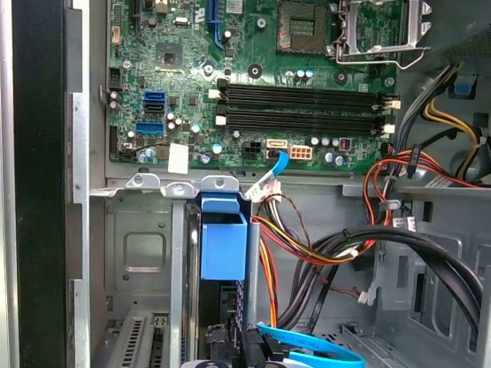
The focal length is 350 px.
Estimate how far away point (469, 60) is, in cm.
28.8
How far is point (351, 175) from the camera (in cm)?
32.0
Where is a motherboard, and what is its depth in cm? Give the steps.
Position in the image: (240, 81)
Edges: (108, 83), (394, 86)
Size in pixels = √((394 − 108)² + (86 − 83)²) = 286 px
Physical size ≈ 24.7 cm
Distance = focal length × physical size ÷ size in pixels = 350 × 24.7 ÷ 286 = 30.2 cm
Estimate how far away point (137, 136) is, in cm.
29.1
